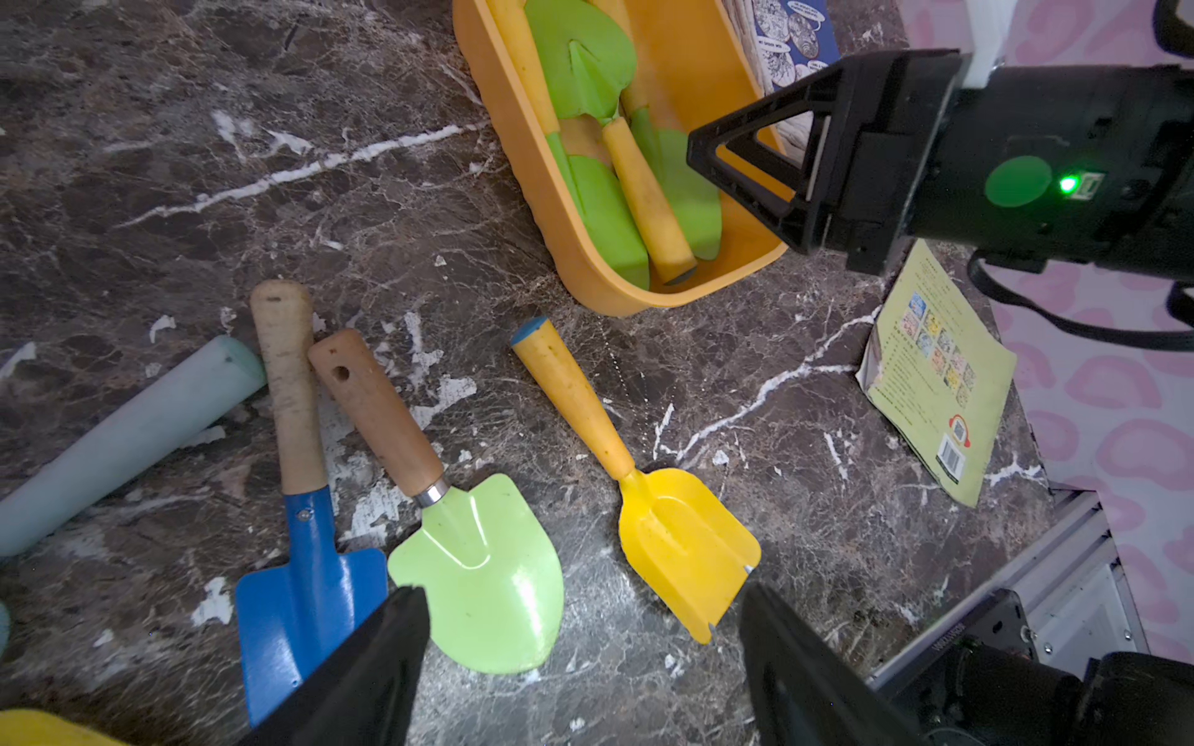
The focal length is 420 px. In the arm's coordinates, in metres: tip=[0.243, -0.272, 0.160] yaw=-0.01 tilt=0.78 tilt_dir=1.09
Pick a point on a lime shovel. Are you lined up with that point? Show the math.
Lime shovel: pixel (477, 567)
Spot straight below the gripper: (472, 526)
Gap right in the image ~ 0.004 m
Gap up in the image ~ -0.020 m
Image right, in the arm's axes = (cos(yaw), sin(yaw)) = (cos(-0.01), sin(-0.01)) = (1.000, -0.010)
Image up, in the arm's axes = (-sin(yaw), cos(yaw)) = (0.010, 1.000)
Move = gap right * image right + gap up * image up = 0.004 * (1.000, -0.010) + (-0.020) * (0.010, 1.000) = (0.004, -0.020) m
Target = tip + move = (0.243, -0.272) + (0.004, -0.020) = (0.247, -0.292) m
Distance to move = sqrt(0.004**2 + (-0.020)**2) = 0.02040 m
Lined up (within 0.02 m)? 0.02040 >= 0.02, so no
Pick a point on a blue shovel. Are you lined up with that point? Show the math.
Blue shovel: pixel (303, 582)
Spot straight below the gripper: (472, 526)
Gap right in the image ~ -0.075 m
Gap up in the image ~ -0.019 m
Image right, in the arm's axes = (cos(yaw), sin(yaw)) = (cos(-0.01), sin(-0.01)) = (1.000, -0.010)
Image up, in the arm's axes = (-sin(yaw), cos(yaw)) = (0.010, 1.000)
Move = gap right * image right + gap up * image up = -0.075 * (1.000, -0.010) + (-0.019) * (0.010, 1.000) = (-0.075, -0.018) m
Target = tip + move = (0.243, -0.272) + (-0.075, -0.018) = (0.168, -0.290) m
Distance to move = sqrt((-0.075)**2 + (-0.018)**2) = 0.077 m
Lined up (within 0.02 m)? 0.077 >= 0.02, so no
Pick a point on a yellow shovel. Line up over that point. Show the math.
Yellow shovel: pixel (601, 433)
Spot straight below the gripper: (472, 526)
Gap right in the image ~ 0.070 m
Gap up in the image ~ 0.047 m
Image right, in the arm's axes = (cos(yaw), sin(yaw)) = (cos(-0.01), sin(-0.01)) = (1.000, -0.010)
Image up, in the arm's axes = (-sin(yaw), cos(yaw)) = (0.010, 1.000)
Move = gap right * image right + gap up * image up = 0.070 * (1.000, -0.010) + 0.047 * (0.010, 1.000) = (0.070, 0.046) m
Target = tip + move = (0.243, -0.272) + (0.070, 0.046) = (0.313, -0.226) m
Distance to move = sqrt(0.070**2 + 0.046**2) = 0.084 m
Already lined up (within 0.02 m)? 0.084 >= 0.02, so no
